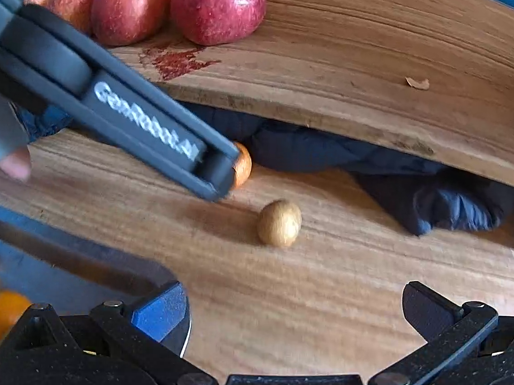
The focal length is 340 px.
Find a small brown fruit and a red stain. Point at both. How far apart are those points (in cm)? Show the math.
Small brown fruit: pixel (281, 219), depth ≈ 18.7 cm
Red stain: pixel (171, 64), depth ≈ 20.5 cm
Difference in the image plane ≈ 12.8 cm
Depth difference = 20.5 − 18.7 = 1.8 cm
Straight-line distance = √(difference in the image plane² + depth difference²) = √(12.8² + 1.8²) = 12.9 cm
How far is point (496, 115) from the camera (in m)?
0.194
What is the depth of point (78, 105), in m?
0.071
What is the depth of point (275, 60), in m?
0.212
